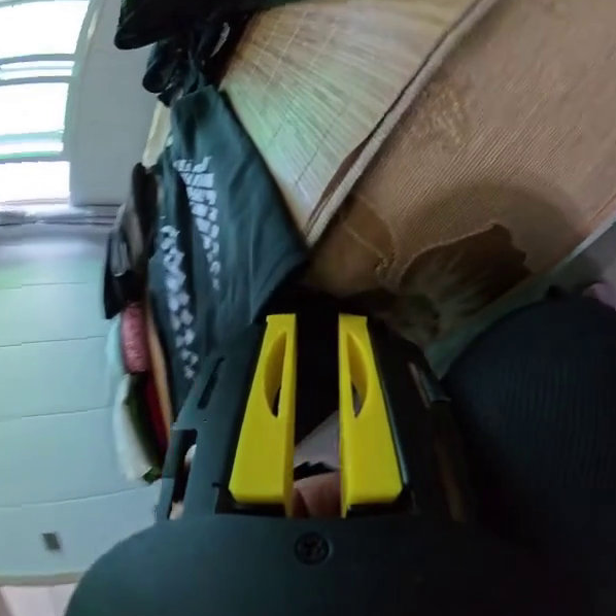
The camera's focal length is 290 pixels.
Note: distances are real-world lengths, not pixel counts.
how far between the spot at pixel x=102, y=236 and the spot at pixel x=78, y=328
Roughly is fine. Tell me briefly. About 1.0 m, straight-line.
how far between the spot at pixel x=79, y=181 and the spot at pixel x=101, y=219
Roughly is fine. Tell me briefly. About 0.4 m, straight-line.
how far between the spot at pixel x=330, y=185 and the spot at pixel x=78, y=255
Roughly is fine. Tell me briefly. About 3.1 m, straight-line.
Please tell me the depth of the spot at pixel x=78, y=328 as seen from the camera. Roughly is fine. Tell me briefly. Roughly 1.9 m from the viewpoint.
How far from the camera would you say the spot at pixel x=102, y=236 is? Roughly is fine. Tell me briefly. 2.5 m, roughly.
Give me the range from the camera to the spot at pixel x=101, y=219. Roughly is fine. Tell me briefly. It's roughly 2.3 m from the lens.
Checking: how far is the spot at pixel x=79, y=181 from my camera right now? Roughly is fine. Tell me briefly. Depth: 2.0 m.
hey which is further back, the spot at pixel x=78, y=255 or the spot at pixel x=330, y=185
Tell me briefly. That's the spot at pixel x=78, y=255.
